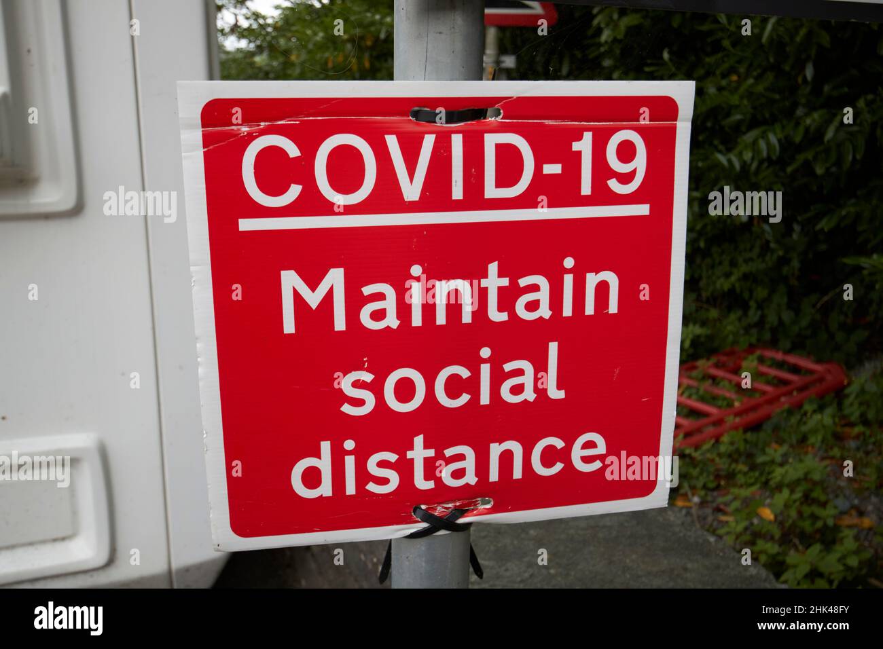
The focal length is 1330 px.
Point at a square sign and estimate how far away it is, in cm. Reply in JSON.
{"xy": [433, 300], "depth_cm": 121.6}
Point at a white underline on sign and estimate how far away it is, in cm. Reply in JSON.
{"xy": [441, 217], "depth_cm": 119.9}
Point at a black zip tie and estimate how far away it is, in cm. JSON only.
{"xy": [430, 531], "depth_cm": 125.3}
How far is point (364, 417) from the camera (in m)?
1.234
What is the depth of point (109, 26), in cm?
141.8
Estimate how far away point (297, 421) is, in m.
1.221
